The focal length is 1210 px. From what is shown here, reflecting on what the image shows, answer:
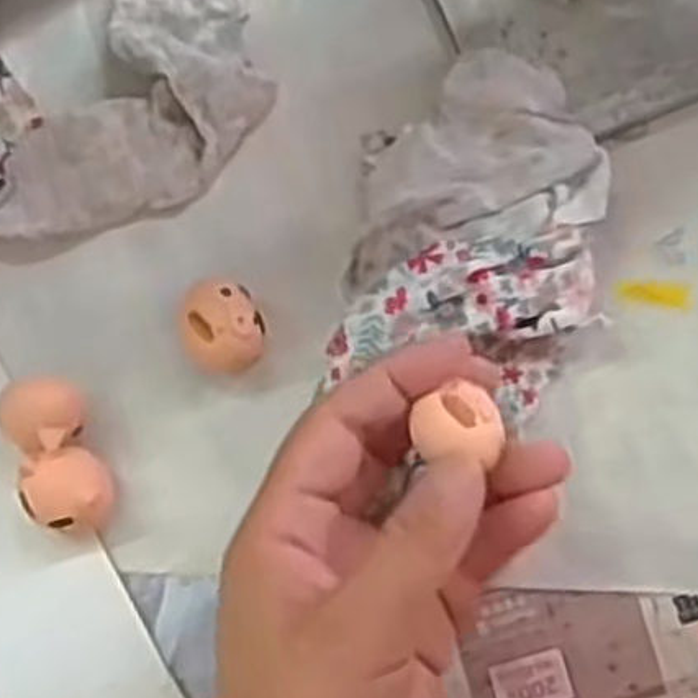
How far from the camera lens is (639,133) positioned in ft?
1.326

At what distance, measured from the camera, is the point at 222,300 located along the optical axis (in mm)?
388

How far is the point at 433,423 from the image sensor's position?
345 millimetres

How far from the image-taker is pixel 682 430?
1.265 feet

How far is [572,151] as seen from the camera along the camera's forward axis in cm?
38.5

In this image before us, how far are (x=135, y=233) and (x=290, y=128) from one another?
0.209ft

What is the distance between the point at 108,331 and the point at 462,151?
0.436 ft

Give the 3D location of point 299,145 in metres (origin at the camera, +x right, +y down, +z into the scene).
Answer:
(-0.016, -0.069, 0.408)

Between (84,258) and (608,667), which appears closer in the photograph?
(608,667)

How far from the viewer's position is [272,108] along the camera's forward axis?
1.359 feet

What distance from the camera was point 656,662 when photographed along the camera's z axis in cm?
37.6

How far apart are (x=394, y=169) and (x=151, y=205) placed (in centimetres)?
8.4

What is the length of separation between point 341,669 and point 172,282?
6.40 inches

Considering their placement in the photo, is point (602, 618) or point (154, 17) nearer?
point (602, 618)

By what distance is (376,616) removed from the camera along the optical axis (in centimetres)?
30.9

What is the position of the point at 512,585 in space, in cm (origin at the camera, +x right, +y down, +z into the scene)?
(5.2, 7.5, 38.3)

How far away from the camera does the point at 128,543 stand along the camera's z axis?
0.398m

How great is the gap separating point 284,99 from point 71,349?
111 millimetres

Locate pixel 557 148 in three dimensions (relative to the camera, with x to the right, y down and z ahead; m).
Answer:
(0.067, -0.065, 0.385)

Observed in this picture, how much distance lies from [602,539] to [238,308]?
0.453ft

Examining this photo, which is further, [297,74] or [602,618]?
[297,74]
